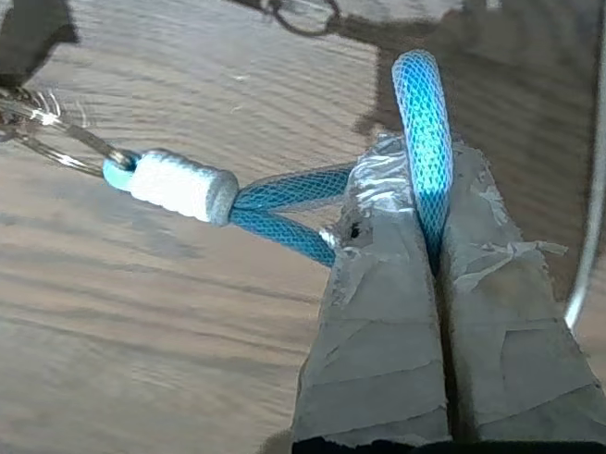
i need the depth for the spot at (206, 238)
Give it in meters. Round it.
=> Approximately 0.36 m.
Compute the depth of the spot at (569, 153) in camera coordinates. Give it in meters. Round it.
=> Somewhere near 0.31 m.
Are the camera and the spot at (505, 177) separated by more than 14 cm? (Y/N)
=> Y.
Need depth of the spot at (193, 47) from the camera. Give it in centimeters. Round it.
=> The depth is 29 cm.
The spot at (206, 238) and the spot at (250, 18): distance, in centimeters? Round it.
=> roughly 14 cm
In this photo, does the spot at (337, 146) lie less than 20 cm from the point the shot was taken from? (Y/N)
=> N.
